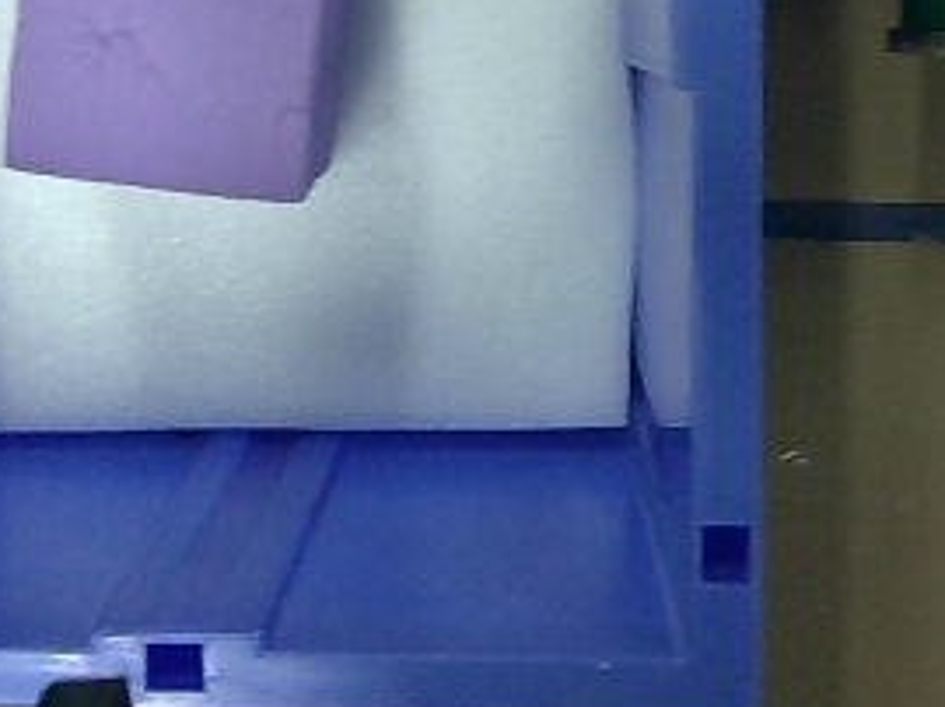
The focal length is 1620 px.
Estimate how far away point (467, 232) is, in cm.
37.0
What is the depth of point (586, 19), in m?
0.365
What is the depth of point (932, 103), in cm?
39.2
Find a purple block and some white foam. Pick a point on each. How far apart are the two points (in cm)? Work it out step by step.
Purple block: at (176, 64), depth ≈ 31.6 cm
White foam: at (449, 285), depth ≈ 37.0 cm
Offset in the image plane ≈ 7.1 cm
Depth offset = 37.0 − 31.6 = 5.4 cm
Distance = √(offset in the image plane² + depth offset²) = √(7.1² + 5.4²) = 8.9 cm
